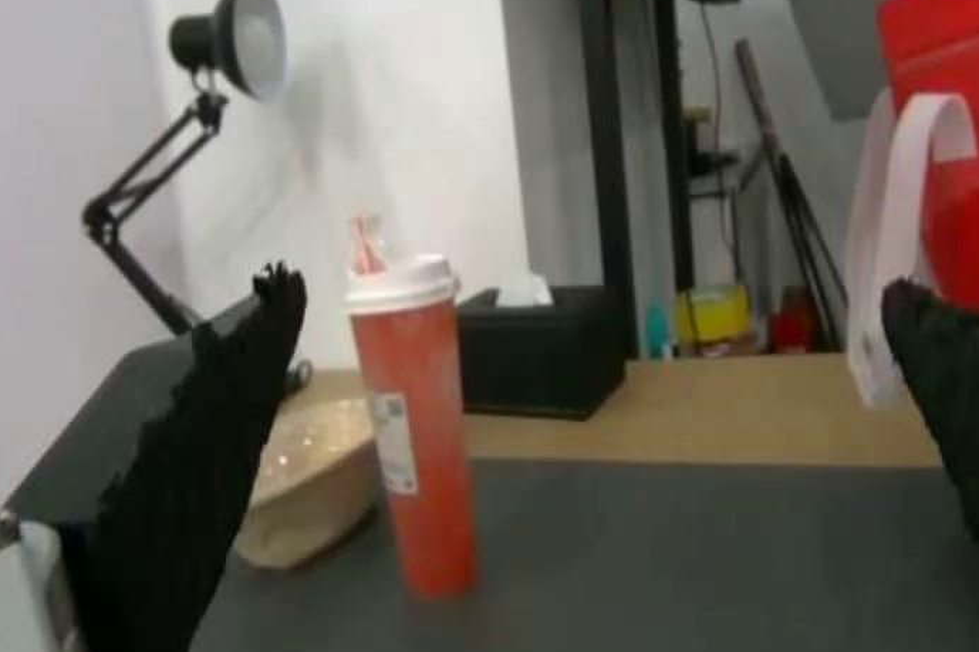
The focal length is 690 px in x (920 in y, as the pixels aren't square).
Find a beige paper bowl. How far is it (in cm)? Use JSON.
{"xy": [317, 486], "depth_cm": 57.7}
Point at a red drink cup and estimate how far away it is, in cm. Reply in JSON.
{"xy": [402, 313], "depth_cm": 48.4}
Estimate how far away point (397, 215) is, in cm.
108.2
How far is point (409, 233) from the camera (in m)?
1.08
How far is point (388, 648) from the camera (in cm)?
48.3
